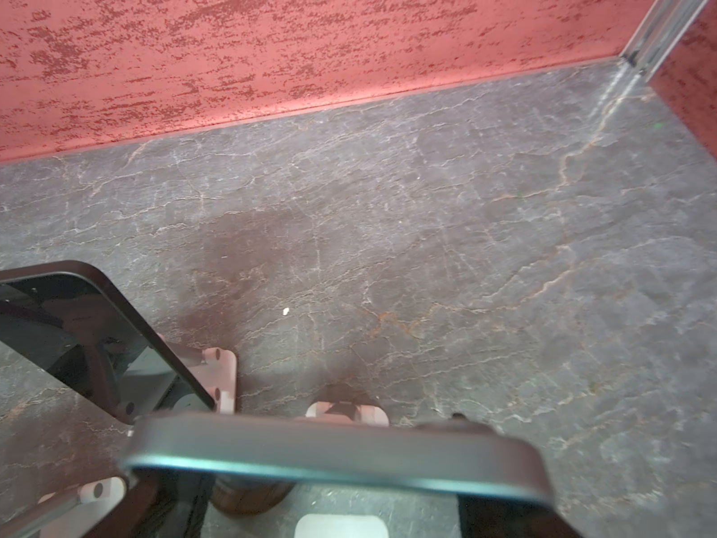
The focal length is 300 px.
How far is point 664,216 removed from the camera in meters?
0.320

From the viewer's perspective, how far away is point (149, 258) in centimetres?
32.7

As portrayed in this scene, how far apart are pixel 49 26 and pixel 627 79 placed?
70.4 centimetres

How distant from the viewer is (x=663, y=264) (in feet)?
0.978

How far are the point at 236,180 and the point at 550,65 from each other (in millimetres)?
464

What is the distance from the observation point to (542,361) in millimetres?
264

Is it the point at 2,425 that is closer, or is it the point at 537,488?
the point at 537,488

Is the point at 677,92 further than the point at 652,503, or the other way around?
the point at 677,92

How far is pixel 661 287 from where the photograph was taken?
0.947 feet

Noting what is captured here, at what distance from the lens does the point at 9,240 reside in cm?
34.9

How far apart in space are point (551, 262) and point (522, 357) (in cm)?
9.4

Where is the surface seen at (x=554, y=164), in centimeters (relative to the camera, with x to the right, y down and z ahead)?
(21.3, -10.8, 35.6)

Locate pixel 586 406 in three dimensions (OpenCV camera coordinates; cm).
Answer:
(16.9, 9.6, 25.0)

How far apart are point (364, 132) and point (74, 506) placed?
44.0 cm

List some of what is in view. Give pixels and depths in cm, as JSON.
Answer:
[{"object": "dark phone", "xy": [94, 332], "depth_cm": 14.0}]

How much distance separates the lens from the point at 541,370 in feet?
0.856

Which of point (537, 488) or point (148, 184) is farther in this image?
point (148, 184)

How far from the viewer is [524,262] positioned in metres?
0.304
